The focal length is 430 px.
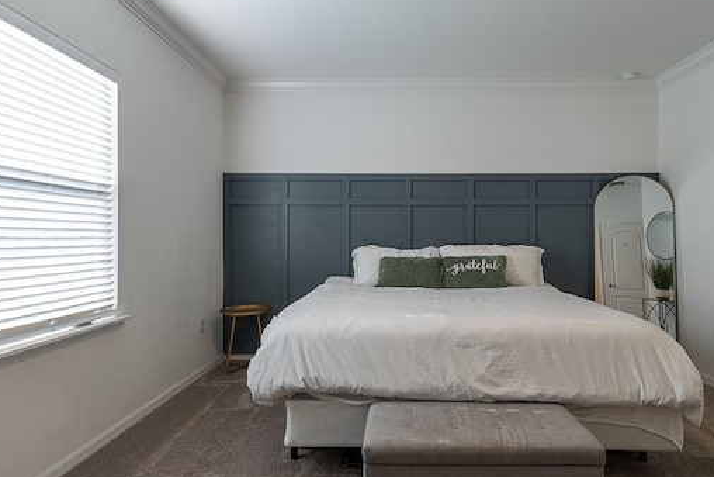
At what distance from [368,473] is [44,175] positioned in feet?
6.29

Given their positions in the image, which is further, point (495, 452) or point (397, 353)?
point (397, 353)

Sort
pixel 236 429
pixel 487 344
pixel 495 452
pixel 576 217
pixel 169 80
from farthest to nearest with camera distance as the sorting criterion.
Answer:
pixel 576 217 > pixel 169 80 > pixel 236 429 > pixel 487 344 > pixel 495 452

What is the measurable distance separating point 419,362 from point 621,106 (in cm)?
341

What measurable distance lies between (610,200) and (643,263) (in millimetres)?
624

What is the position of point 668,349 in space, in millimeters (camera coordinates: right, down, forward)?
(1411, 502, 1881)

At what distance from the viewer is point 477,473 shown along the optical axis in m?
1.53

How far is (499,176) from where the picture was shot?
3975mm

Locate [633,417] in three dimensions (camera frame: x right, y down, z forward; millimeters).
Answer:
(1268, 818, 1919)

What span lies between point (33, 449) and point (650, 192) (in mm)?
4547

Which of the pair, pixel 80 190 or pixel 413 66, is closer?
pixel 80 190

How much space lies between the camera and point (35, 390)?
1998mm

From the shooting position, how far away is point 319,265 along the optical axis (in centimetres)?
409

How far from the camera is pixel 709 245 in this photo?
319 cm

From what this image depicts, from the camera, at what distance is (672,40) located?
3.05 meters

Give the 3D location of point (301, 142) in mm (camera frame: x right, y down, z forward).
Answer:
(-509, -898, 4103)

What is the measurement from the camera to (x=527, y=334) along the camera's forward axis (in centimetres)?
196

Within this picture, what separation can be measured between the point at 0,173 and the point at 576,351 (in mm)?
2551

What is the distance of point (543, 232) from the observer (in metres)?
3.95

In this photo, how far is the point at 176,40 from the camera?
316cm

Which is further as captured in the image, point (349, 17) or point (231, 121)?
point (231, 121)

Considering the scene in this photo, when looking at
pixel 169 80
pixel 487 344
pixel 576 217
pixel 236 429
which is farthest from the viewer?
pixel 576 217

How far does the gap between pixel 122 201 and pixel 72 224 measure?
0.39m
